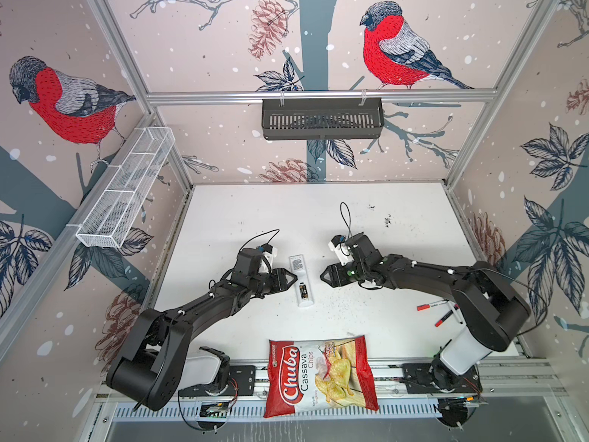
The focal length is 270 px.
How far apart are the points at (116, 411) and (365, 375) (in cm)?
65.8
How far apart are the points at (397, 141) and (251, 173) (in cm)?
65.1
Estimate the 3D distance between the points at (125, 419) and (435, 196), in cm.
128.8
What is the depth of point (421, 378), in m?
0.739
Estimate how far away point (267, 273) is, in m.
0.804
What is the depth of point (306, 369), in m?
0.723
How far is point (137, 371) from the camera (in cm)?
42.5
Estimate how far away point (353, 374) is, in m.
0.733
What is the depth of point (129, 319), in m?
0.881
